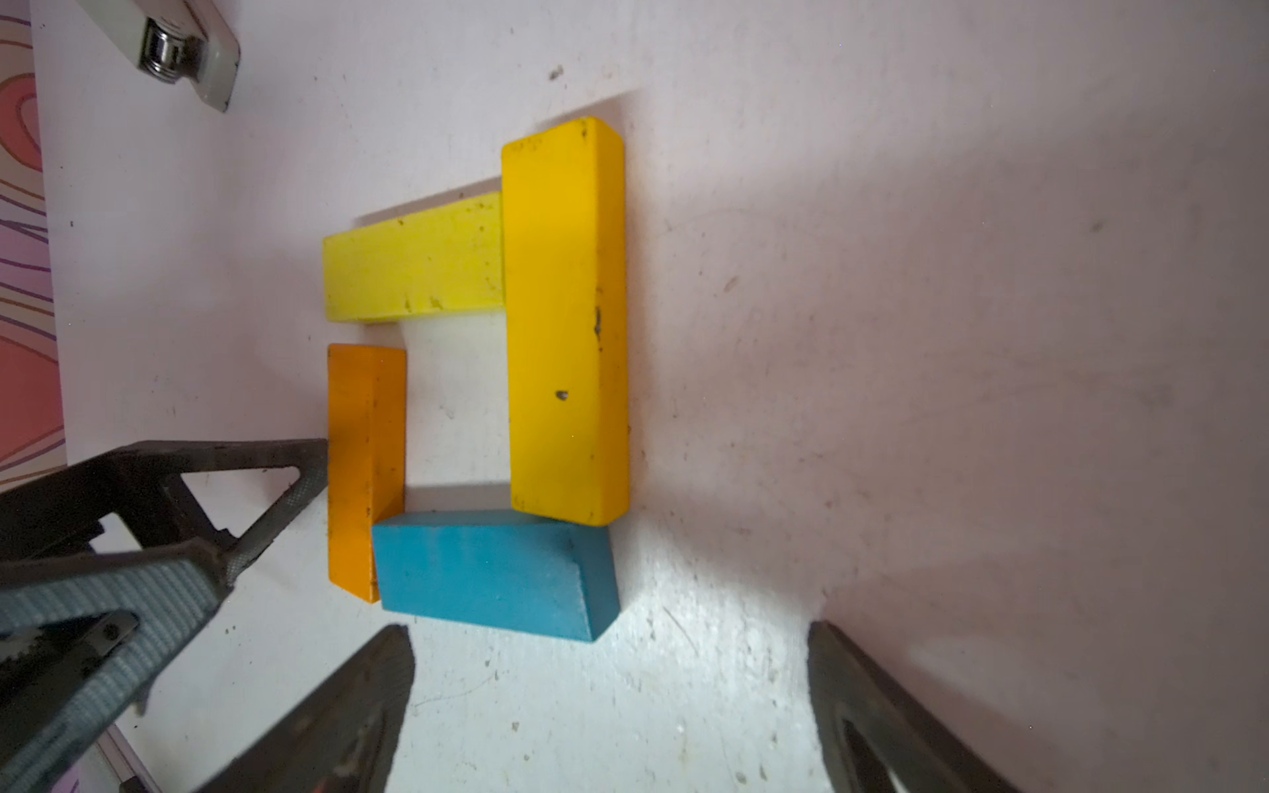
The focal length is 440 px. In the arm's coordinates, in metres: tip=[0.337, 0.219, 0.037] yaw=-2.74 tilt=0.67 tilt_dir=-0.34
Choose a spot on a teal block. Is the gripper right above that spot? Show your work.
Teal block: pixel (499, 568)
Going straight down, the gripper lands at: (675, 595)
Error right in the picture ≈ -0.048 m
Error up in the picture ≈ 0.002 m
Picture right, in the arm's axes = (cos(yaw), sin(yaw)) = (cos(-2.74), sin(-2.74)) = (-0.920, -0.391)
Picture up, in the arm's axes = (-sin(yaw), cos(yaw)) = (0.391, -0.920)
Move = error right * picture right + error up * picture up = -0.048 * (-0.920, -0.391) + 0.002 * (0.391, -0.920) = (0.045, 0.017) m
Goal = tip + move = (0.337, 0.219) + (0.045, 0.017) = (0.382, 0.236) m
Length of the move = sqrt(0.045^2 + 0.017^2) = 0.048 m
Lined up (within 0.02 m)? 0.048 >= 0.02, so no
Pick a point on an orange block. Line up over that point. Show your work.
Orange block: pixel (367, 370)
Going straight down, the gripper lands at: (675, 595)
Error right in the picture ≈ -0.107 m
Error up in the picture ≈ 0.057 m
Picture right, in the arm's axes = (cos(yaw), sin(yaw)) = (cos(-2.74), sin(-2.74)) = (-0.920, -0.391)
Picture up, in the arm's axes = (-sin(yaw), cos(yaw)) = (0.391, -0.920)
Move = error right * picture right + error up * picture up = -0.107 * (-0.920, -0.391) + 0.057 * (0.391, -0.920) = (0.121, -0.011) m
Goal = tip + move = (0.337, 0.219) + (0.121, -0.011) = (0.458, 0.208) m
Length of the move = sqrt(0.121^2 + (-0.011)^2) = 0.121 m
Lined up before moving (within 0.02 m)? 0.121 >= 0.02, so no
